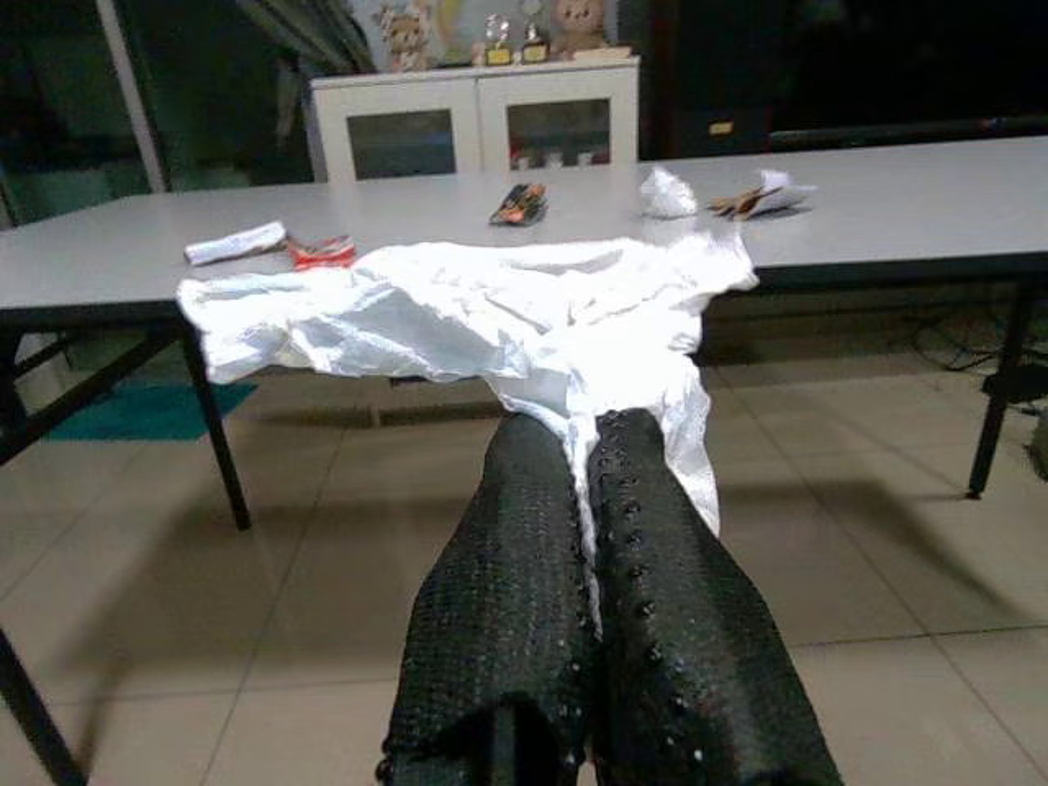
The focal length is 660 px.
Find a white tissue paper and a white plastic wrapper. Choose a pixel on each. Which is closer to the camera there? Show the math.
White tissue paper: at (577, 331), depth ≈ 11.5 cm
White plastic wrapper: at (667, 197), depth ≈ 74.7 cm
Depths: 11.5 < 74.7
Closer to the camera: white tissue paper
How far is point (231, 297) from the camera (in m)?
0.12
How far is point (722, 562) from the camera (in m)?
0.07
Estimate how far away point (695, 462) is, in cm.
11.5
